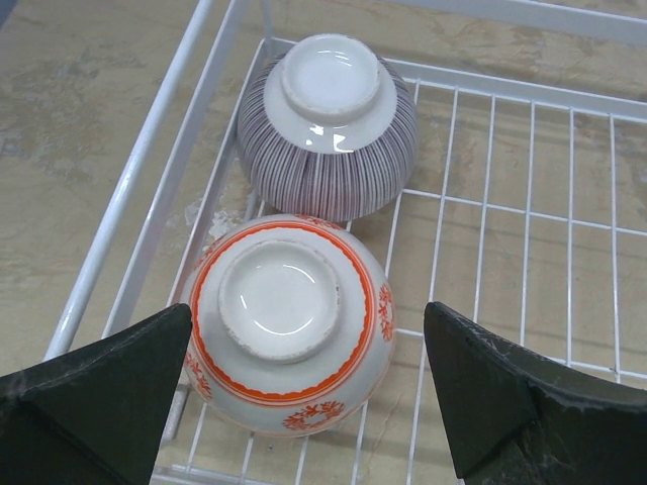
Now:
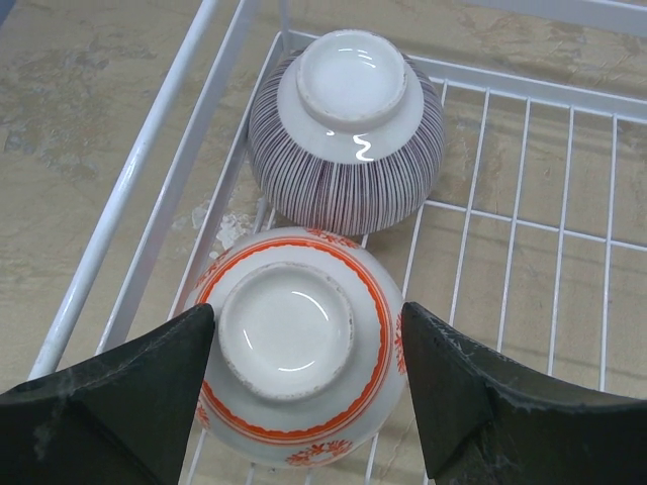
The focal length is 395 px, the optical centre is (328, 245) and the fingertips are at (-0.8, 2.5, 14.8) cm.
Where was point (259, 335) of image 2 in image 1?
[255, 304]
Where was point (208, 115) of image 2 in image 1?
[199, 119]
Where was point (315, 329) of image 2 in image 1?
[306, 297]
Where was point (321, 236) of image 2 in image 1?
[308, 220]
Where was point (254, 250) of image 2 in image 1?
[247, 233]
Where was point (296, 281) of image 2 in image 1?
[287, 256]
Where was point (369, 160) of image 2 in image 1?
[349, 150]
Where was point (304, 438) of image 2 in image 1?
[299, 399]
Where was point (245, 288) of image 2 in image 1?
[241, 262]
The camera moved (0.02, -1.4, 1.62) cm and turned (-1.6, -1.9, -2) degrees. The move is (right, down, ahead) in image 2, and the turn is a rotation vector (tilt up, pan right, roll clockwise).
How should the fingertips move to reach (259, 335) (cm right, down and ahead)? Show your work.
Same point in image 1: (255, 304)
Lens distortion: small
With the camera's turn undone = (255, 304) rotated by (1.6, 1.9, 2) degrees = (267, 290)
Shift in y = 290 - 335 = -45 px
Pixels from centre = 290 - 245 = 45 px
Depth = (focal length × move down - pixels from centre × move ahead) / shift = (395 × (-1.4) - 45 × 1.62) / (-45) = (-553 - 72.9) / (-45) = -625.9 / (-45) = 13.9 cm
Right of the camera = (x - centre x) × depth / focal length = (259 - 328) × 13.9 / 395 = -2.4 cm
Down from the camera = (y - centre y) × depth / focal length = (335 - 245) × 13.9 / 395 = 3.2 cm
Offset = (right, down, depth) - fingertips = (-2.4, 3.2, 13.9) - (-0.8, 2.5, 14.8) = (-1.6, 0.7, -0.9) cm
Would the fingertips close on that exact spot? yes
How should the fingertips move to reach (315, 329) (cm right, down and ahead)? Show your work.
Same point in image 1: (306, 297)
Lens distortion: small
With the camera's turn undone = (306, 297) rotated by (1.6, 1.9, 2) degrees = (318, 285)
Shift in y = 285 - 329 = -44 px
Pixels from centre = 285 - 245 = 40 px
Depth = (focal length × move down - pixels from centre × move ahead) / shift = (395 × (-1.4) - 40 × 1.62) / (-44) = (-553 - 64.8) / (-44) = -617.8 / (-44) = 14.0 cm
Right of the camera = (x - centre x) × depth / focal length = (315 - 328) × 14.0 / 395 = -0.5 cm
Down from the camera = (y - centre y) × depth / focal length = (329 - 245) × 14.0 / 395 = 3.0 cm
Offset = (right, down, depth) - fingertips = (-0.5, 3.0, 14.0) - (-0.8, 2.5, 14.8) = (0.3, 0.5, -0.8) cm
Would the fingertips close on that exact spot? yes
